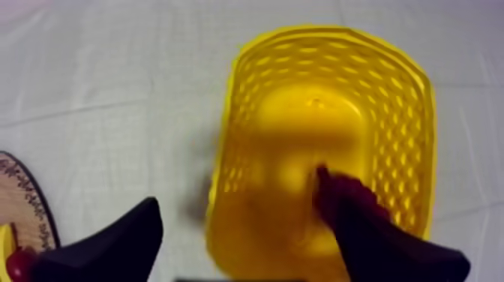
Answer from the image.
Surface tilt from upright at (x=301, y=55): 3°
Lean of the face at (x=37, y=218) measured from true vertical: 83°
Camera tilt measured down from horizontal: 80°
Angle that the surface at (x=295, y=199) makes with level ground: 2°
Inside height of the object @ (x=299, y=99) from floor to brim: 10.1 cm
